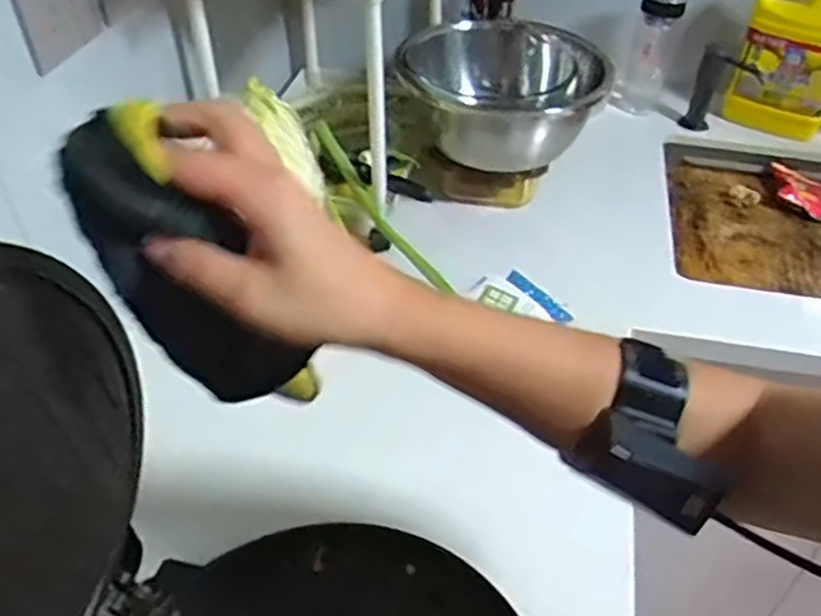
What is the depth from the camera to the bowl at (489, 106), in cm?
88.0
